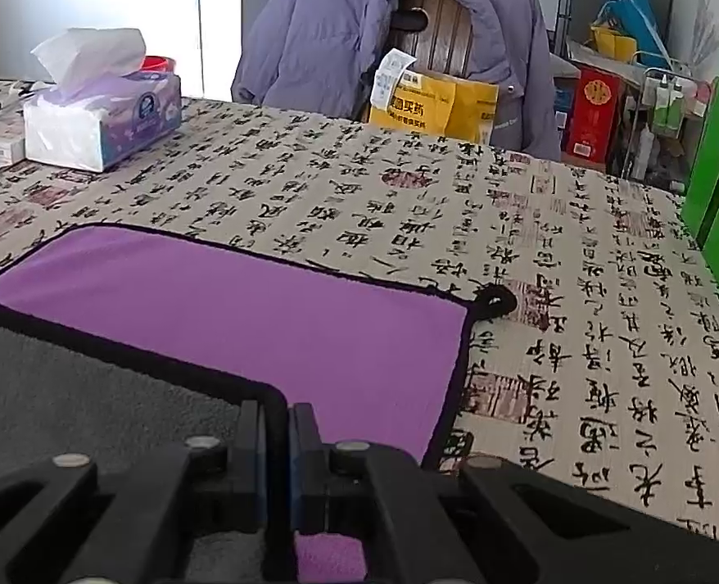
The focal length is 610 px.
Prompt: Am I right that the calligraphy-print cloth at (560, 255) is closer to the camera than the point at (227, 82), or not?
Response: Yes.

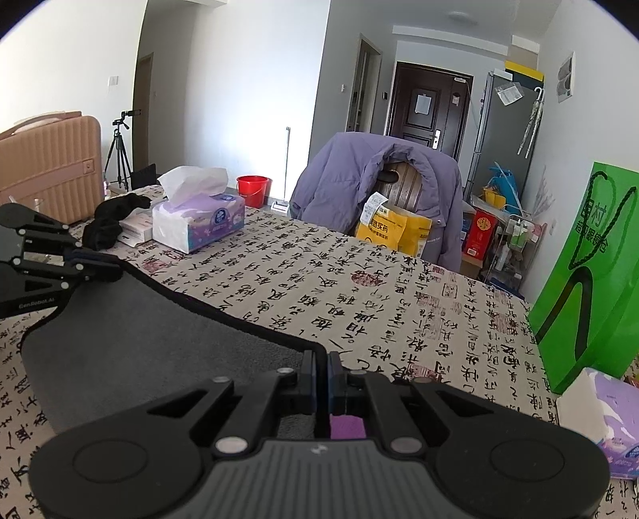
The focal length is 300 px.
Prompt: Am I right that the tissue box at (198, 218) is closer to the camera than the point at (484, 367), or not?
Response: No.

